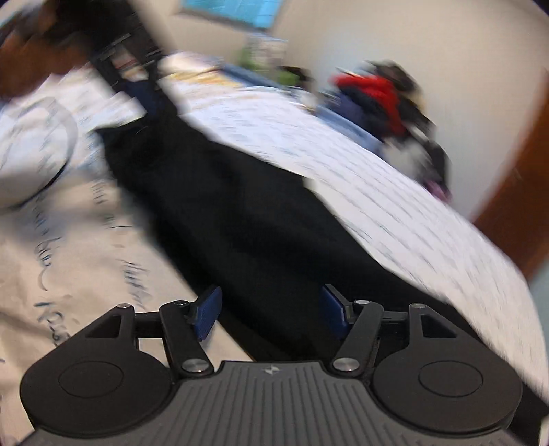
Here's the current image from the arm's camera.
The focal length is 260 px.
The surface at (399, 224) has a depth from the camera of 39.0 centimetres.
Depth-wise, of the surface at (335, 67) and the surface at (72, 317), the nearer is the surface at (72, 317).
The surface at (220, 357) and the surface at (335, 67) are 294.2 centimetres apart.
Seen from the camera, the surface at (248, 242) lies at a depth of 20.7 centimetres.
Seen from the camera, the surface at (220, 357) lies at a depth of 13.9 centimetres.
